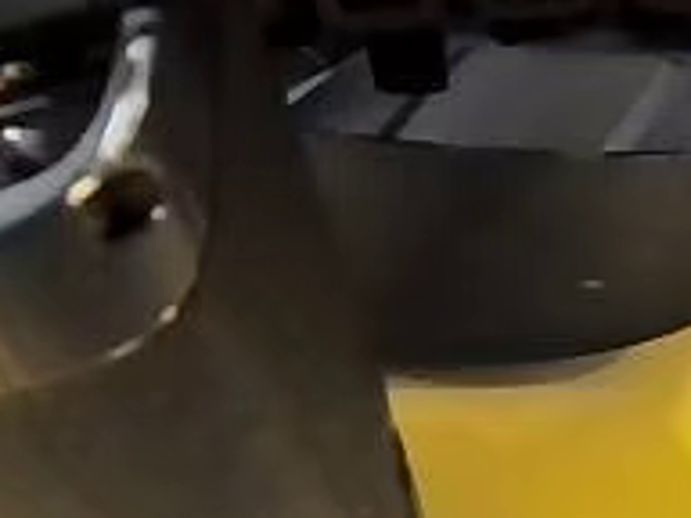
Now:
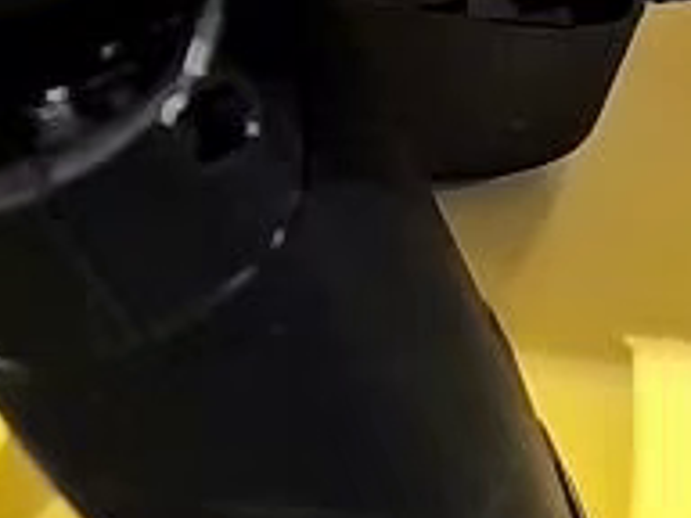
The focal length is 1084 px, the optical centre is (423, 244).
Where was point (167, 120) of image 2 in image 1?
moved
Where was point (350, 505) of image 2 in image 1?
on the gripper
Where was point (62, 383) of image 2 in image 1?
on the gripper
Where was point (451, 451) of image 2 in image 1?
on the gripper
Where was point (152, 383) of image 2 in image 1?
on the gripper
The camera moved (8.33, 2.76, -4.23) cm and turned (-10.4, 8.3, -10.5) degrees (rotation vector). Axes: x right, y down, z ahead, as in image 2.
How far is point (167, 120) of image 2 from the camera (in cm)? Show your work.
Match in image 1: it moved, so can't triangulate
Depth by eye: about 5.4 cm
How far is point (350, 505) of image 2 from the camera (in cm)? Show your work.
Match in image 1: it moves with the camera, so can't triangulate
Depth by eye: about 6.7 cm
